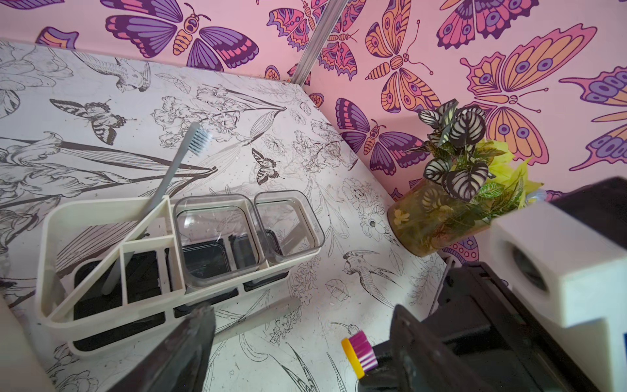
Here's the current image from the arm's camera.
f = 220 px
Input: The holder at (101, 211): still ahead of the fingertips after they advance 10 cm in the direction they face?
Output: no
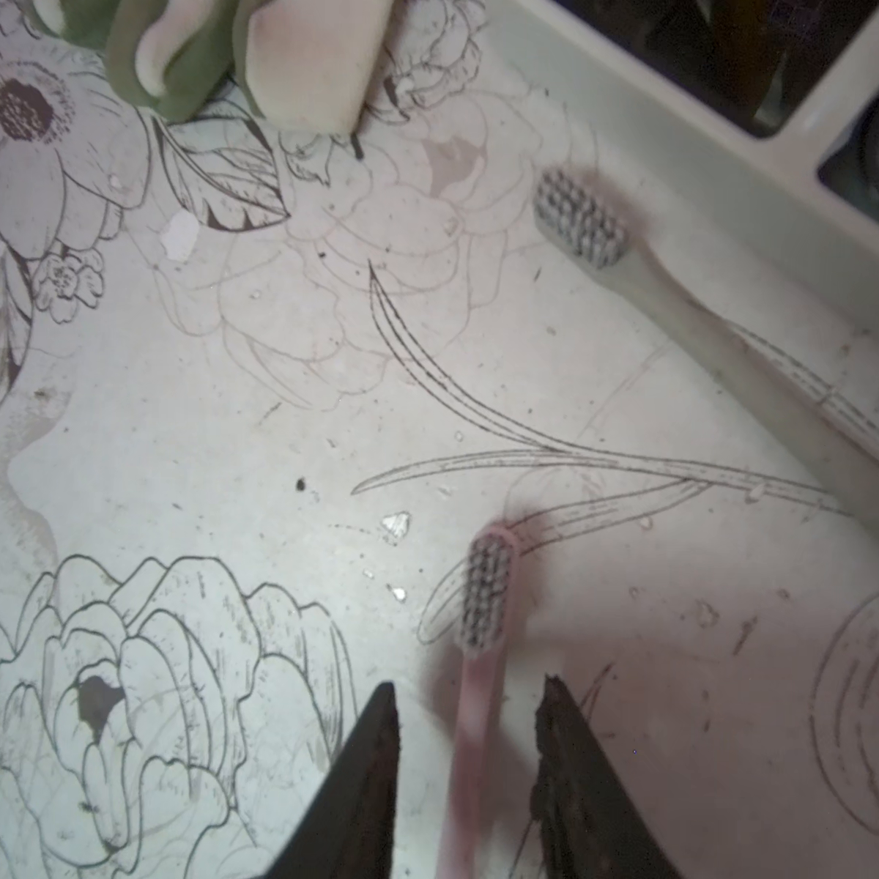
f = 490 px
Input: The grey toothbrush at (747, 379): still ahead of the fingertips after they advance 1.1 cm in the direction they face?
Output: yes
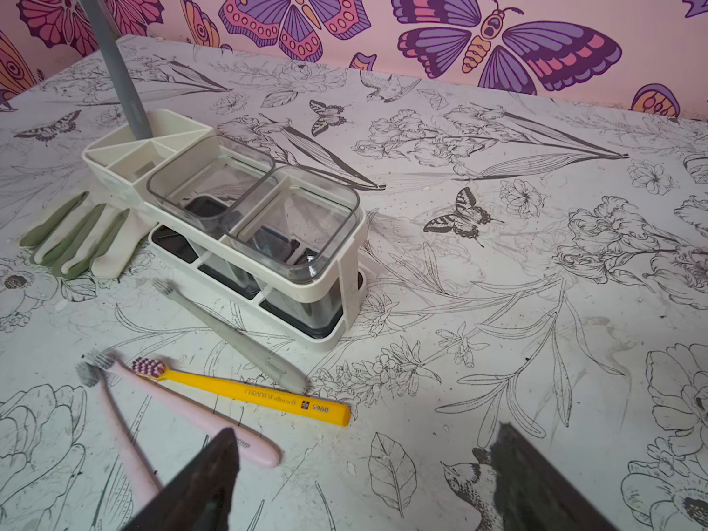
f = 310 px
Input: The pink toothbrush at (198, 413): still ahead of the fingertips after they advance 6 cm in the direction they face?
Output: yes
